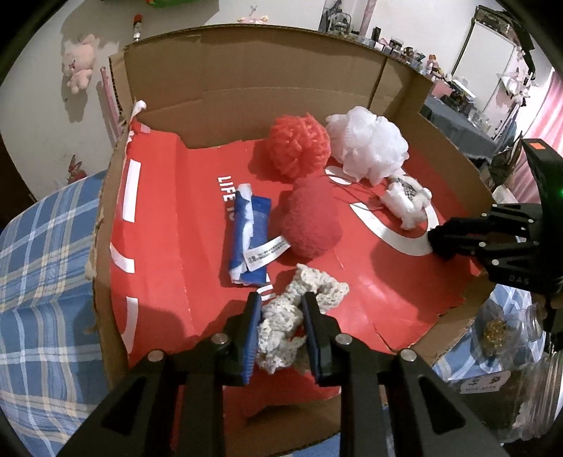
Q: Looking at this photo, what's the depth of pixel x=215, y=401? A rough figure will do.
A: 5 centimeters
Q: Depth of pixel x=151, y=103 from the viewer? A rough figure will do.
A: 14 centimeters
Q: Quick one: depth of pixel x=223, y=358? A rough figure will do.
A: 7 centimeters
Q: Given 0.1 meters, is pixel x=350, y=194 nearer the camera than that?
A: No
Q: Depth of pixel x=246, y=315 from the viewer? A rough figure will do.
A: 10 centimeters
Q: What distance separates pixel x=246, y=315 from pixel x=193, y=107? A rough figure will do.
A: 19 centimeters
